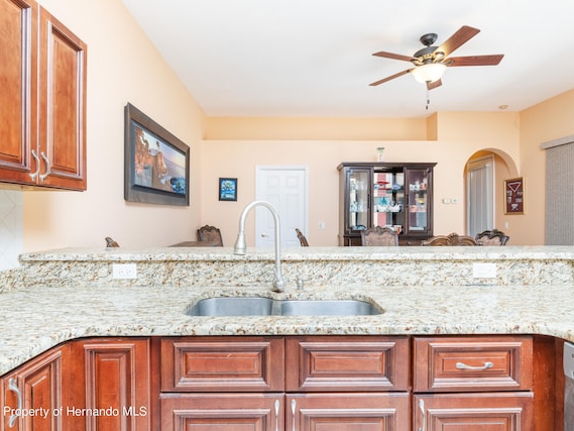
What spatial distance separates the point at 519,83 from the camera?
3980 mm

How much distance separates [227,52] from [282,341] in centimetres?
301

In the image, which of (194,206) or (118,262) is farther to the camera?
(194,206)

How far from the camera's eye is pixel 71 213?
73.5 inches

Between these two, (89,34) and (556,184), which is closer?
(89,34)

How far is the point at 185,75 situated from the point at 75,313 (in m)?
3.25

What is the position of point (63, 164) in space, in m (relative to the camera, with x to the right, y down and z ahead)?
(-0.85, -0.19, 1.25)

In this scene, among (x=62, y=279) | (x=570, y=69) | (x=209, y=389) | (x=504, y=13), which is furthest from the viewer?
(x=570, y=69)

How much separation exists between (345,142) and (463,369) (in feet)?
14.2

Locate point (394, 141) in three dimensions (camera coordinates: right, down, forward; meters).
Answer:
(1.63, -1.12, 5.04)

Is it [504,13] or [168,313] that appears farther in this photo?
[504,13]

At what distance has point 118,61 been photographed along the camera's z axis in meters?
2.38

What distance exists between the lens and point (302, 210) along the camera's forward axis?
5.15m

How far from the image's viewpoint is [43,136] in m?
1.14

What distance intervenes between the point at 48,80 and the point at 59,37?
0.63 feet

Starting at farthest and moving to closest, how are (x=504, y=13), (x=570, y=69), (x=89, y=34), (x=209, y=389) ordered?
(x=570, y=69) > (x=504, y=13) > (x=89, y=34) > (x=209, y=389)

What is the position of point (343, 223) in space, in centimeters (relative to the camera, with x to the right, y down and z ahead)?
(81, 12, 476)

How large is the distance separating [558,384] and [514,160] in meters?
5.00

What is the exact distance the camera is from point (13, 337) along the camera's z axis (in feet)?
2.97

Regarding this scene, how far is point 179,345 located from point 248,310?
501mm

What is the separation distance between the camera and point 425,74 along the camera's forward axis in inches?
117

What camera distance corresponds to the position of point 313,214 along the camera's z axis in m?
5.12

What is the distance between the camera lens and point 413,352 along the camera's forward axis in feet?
3.41
